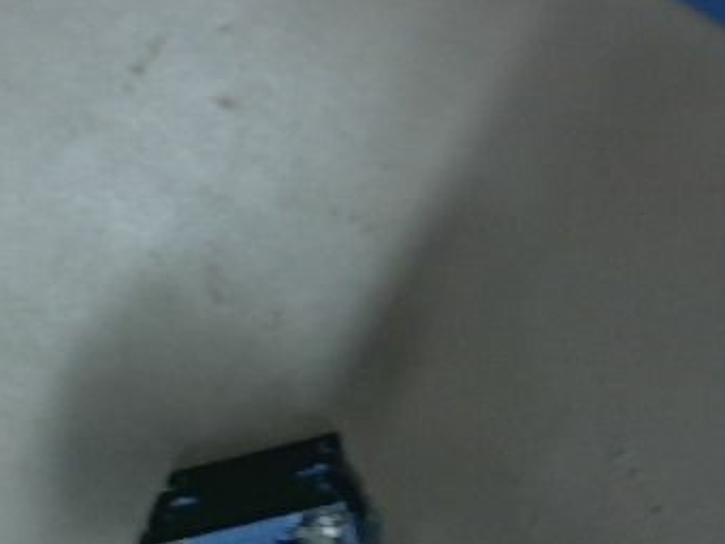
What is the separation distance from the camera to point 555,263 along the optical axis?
0.551 ft

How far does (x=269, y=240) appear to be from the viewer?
165 mm

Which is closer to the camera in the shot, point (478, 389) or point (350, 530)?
point (350, 530)

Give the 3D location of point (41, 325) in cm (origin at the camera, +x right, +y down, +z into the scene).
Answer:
(-5.6, 0.9, 16.7)

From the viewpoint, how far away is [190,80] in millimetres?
159

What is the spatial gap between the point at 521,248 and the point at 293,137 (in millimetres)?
42

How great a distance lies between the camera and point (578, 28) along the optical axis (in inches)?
6.29

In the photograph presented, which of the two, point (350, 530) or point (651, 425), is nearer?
point (350, 530)

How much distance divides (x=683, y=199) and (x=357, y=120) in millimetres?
55

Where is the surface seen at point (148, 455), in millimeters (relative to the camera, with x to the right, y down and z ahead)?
(-38, 33, 173)

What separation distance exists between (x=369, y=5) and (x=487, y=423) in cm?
7.3

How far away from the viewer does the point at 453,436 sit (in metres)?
0.174

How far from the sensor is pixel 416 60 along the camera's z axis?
0.160 metres

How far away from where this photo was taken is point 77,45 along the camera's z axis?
157mm

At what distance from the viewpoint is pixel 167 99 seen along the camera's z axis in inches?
6.29

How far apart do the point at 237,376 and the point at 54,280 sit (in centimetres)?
3.6

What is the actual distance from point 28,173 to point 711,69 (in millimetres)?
111

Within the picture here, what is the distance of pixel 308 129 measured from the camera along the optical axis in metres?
0.162

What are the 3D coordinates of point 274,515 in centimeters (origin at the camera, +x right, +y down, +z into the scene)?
(-1.3, 3.7, 15.0)

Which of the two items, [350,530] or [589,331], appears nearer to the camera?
[350,530]

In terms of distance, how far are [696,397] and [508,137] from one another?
0.056 meters
